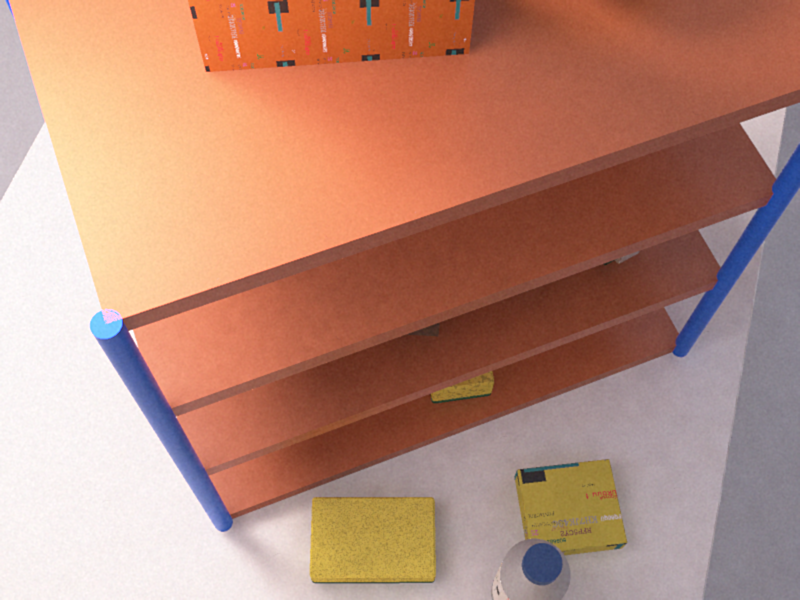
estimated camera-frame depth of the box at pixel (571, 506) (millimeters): 917
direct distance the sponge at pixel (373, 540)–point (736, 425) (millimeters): 1135
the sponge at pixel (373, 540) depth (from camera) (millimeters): 900
